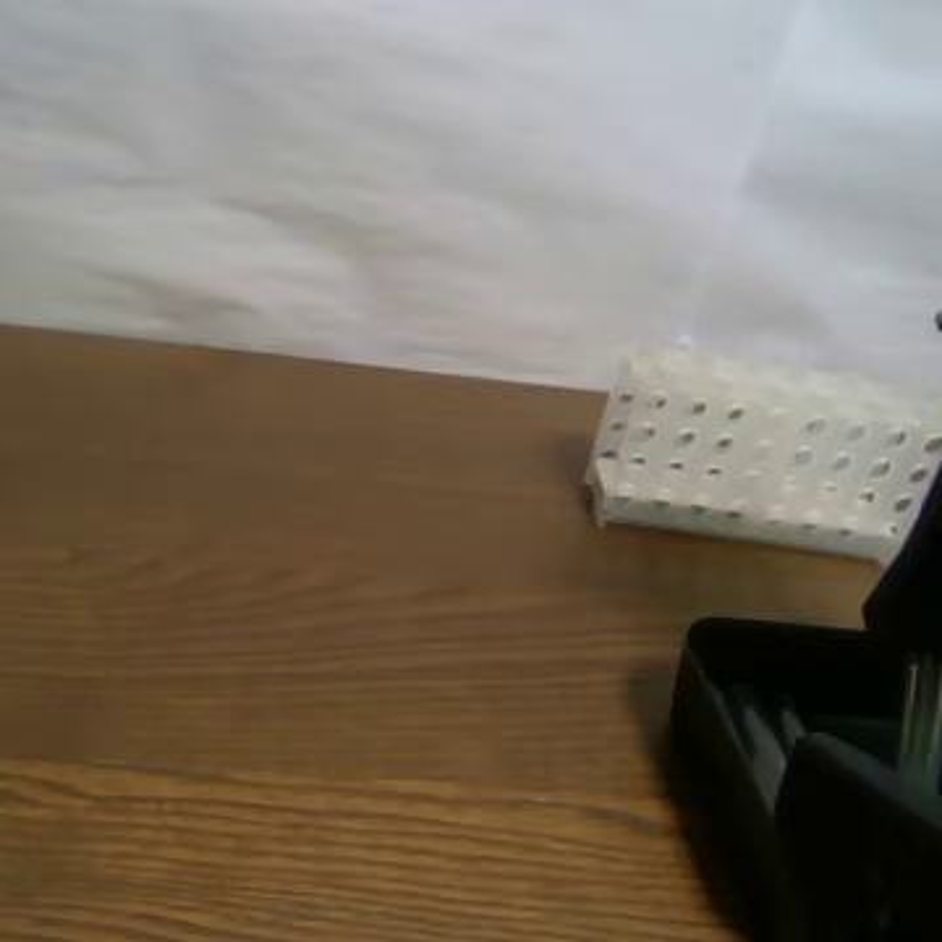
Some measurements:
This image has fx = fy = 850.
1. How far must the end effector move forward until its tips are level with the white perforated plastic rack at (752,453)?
35.7 cm
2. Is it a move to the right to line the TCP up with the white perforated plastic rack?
Yes
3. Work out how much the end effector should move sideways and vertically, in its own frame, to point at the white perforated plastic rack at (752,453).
Right 20.6 cm, then down 12.2 cm
